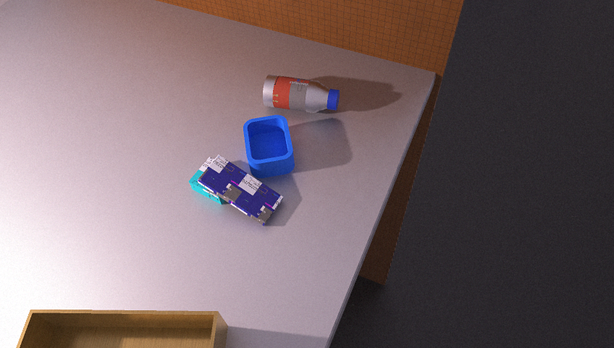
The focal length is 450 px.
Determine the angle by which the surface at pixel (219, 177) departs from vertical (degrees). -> 73
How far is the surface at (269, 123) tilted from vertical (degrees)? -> 0
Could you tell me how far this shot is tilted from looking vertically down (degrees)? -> 34
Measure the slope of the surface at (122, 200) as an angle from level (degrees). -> 0
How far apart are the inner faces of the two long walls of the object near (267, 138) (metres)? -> 0.050
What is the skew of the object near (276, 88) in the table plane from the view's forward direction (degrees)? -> 73
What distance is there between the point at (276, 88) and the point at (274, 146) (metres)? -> 0.084
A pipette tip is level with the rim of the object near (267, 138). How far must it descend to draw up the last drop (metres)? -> 0.028
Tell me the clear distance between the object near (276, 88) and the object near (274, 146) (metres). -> 0.030
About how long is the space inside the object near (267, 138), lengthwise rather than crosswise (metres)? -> 0.067
